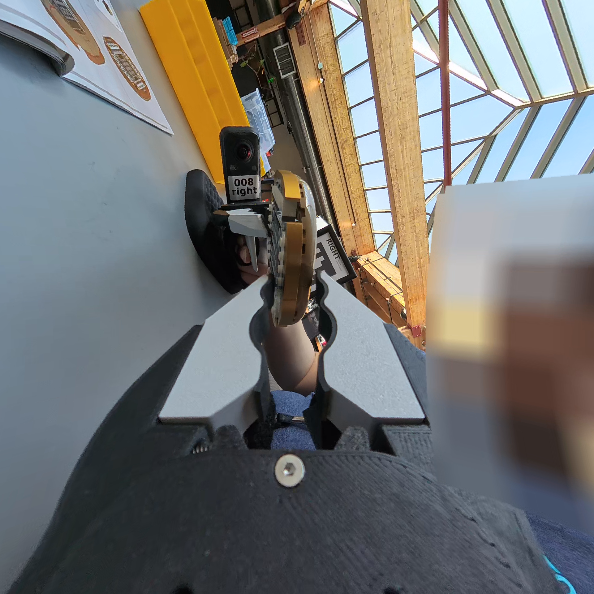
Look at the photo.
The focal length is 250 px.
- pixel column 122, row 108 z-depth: 218 mm
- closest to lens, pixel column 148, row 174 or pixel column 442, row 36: pixel column 148, row 174
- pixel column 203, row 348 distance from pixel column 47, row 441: 59 mm
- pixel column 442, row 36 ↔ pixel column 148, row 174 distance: 5612 mm
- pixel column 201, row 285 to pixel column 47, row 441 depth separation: 172 mm
